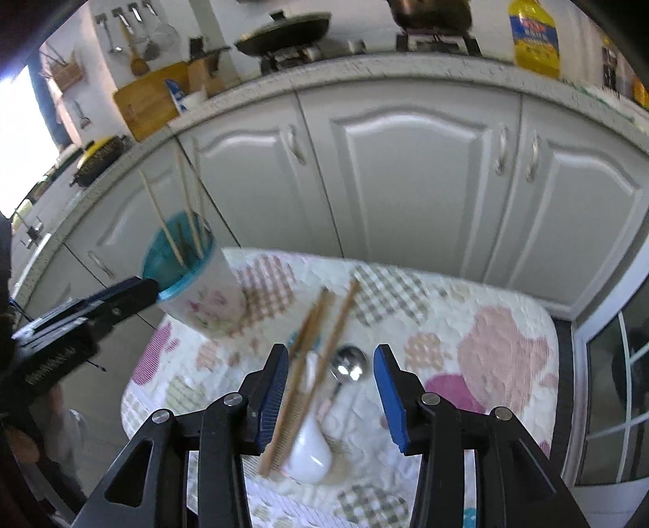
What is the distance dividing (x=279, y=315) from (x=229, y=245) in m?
0.73

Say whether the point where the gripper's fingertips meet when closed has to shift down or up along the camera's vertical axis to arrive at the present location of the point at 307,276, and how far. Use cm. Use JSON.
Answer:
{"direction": "up", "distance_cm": 5.3}

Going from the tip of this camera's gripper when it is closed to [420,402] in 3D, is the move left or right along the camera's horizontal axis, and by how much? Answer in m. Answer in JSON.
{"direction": "right", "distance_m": 0.030}

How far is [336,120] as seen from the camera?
43.9 cm

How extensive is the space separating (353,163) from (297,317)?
390 millimetres

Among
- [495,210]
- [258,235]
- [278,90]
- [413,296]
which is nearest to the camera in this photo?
[413,296]

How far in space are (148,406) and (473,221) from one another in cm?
74.9

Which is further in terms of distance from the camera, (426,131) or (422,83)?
(426,131)

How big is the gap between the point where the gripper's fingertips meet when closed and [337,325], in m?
0.17

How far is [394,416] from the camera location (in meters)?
0.08

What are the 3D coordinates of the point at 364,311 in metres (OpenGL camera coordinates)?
(0.045, -0.028, -0.304)

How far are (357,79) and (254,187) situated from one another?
44.8cm

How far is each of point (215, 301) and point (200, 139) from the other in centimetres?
58.8

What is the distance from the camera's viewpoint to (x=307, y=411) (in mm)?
239

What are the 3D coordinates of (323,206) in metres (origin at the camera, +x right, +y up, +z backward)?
(-0.012, 0.225, -0.667)

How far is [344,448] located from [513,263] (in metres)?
0.64

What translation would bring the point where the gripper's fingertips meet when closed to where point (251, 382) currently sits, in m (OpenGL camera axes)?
(-0.031, -0.001, 0.038)

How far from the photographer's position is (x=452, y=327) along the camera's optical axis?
262 mm

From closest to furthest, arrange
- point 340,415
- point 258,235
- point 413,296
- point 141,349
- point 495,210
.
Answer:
1. point 340,415
2. point 413,296
3. point 495,210
4. point 141,349
5. point 258,235

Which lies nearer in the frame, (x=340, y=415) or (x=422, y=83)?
(x=340, y=415)

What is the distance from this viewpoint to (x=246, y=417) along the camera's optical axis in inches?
2.82

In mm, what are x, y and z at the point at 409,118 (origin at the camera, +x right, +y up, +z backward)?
(159, 326, -382)

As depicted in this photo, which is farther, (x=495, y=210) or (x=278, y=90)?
(x=495, y=210)

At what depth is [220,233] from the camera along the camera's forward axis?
2.895 feet

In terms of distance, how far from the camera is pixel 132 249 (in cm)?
55.9

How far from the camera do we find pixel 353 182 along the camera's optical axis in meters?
0.57

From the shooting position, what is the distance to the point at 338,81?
1.153 ft
